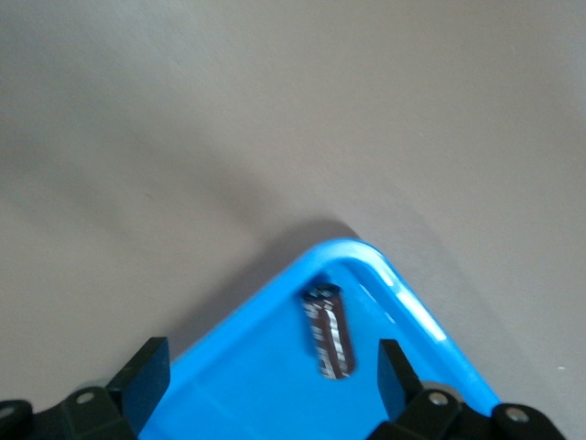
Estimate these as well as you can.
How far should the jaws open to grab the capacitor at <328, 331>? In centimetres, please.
2.5 cm.

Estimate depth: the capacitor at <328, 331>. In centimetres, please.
24.0 cm.

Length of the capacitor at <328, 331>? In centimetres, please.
6.6 cm.

